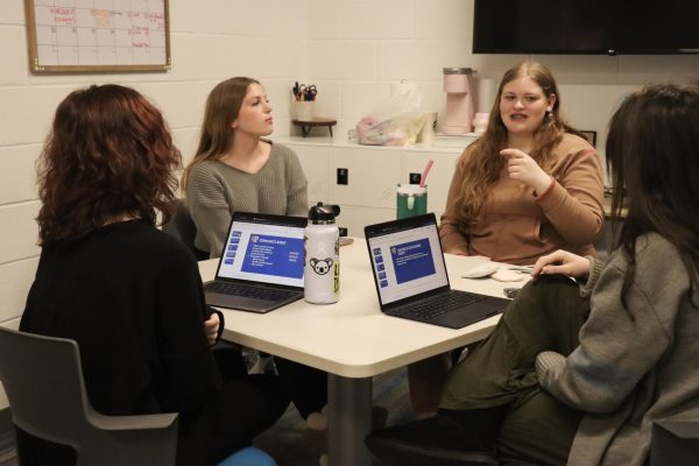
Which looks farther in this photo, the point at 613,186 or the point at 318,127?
the point at 318,127

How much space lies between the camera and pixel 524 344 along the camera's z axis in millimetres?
1660

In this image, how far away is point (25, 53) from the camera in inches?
110

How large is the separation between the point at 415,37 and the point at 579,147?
159 centimetres

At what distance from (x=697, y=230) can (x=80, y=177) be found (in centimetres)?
111

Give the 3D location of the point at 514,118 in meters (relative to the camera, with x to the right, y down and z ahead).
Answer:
(0.54, -0.38, 2.63)

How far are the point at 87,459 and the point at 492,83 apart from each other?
2.81 m

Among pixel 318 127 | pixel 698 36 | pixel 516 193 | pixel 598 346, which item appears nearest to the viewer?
pixel 598 346

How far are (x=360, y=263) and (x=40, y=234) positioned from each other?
3.38ft

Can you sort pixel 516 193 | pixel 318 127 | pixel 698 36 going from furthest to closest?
pixel 318 127 → pixel 698 36 → pixel 516 193

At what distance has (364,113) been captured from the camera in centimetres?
417

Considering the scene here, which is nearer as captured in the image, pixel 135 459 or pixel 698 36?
pixel 135 459

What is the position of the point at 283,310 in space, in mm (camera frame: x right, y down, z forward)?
(-158, 186, 1931)

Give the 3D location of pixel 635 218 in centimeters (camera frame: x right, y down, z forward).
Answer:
(50, -3, 141)

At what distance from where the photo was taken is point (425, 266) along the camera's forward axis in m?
2.05

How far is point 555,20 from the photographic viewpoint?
11.6ft

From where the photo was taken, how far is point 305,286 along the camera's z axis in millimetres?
1978

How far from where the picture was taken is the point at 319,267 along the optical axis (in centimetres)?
194

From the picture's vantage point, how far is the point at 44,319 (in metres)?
1.52

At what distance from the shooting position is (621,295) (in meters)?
1.38

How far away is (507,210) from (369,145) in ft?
4.54

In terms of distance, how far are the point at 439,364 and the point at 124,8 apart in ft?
6.12
